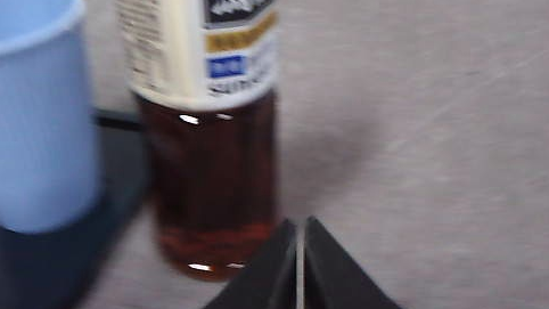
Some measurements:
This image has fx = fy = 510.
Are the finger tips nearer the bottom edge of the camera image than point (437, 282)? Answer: no
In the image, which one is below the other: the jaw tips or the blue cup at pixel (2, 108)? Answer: the jaw tips
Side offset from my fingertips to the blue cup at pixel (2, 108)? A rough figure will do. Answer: 5 inches left
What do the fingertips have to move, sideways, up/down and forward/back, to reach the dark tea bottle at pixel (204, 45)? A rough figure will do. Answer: 1 inch left, then 1 inch up, then 3 inches forward
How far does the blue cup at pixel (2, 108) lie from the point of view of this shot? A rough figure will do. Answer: 9 inches
